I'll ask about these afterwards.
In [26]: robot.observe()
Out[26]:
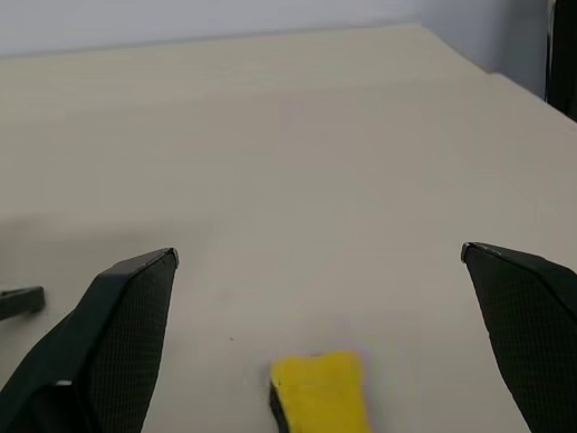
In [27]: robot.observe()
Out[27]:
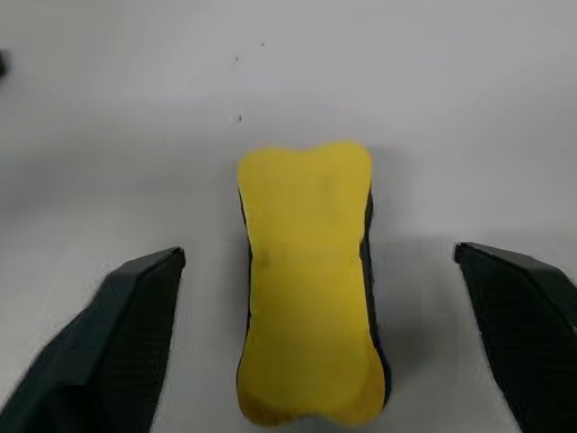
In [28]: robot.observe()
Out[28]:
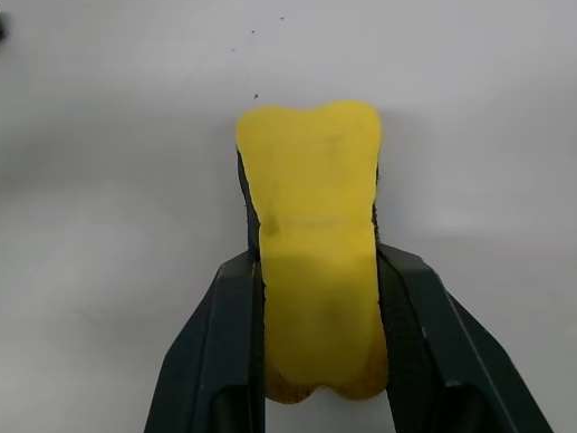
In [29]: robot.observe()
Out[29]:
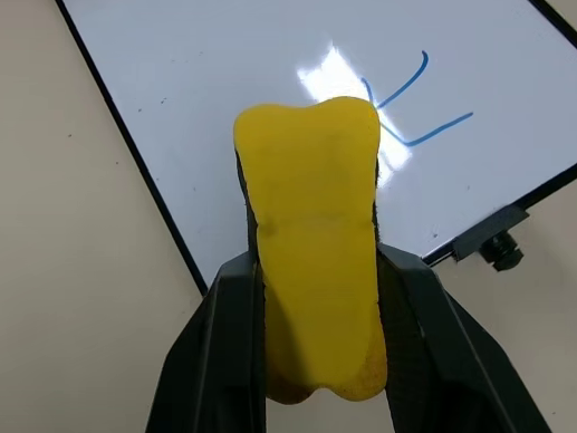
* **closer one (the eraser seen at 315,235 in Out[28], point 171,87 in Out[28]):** eraser seen at 315,235 in Out[28]
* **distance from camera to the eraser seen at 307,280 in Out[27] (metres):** 0.10
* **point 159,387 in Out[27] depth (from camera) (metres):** 0.08
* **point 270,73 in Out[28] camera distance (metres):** 0.13
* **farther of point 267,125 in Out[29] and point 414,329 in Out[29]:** point 267,125 in Out[29]
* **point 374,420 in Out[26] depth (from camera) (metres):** 0.16
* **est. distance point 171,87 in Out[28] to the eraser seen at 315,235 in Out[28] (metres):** 0.07
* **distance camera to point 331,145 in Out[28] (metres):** 0.10
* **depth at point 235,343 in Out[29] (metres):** 0.07
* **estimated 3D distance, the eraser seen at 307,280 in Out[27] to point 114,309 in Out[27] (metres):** 0.05
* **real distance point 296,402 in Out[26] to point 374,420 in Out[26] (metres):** 0.03
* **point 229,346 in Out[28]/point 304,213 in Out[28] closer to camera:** point 229,346 in Out[28]
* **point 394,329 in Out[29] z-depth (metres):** 0.08
